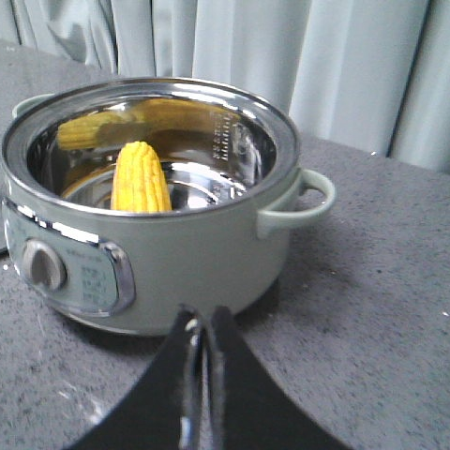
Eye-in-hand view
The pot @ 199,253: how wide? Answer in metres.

roughly 0.24 metres

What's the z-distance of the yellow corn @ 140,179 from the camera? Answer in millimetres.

roughly 389 millimetres

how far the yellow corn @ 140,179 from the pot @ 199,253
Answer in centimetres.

roughly 12 centimetres

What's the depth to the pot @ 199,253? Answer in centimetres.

roughly 30 centimetres

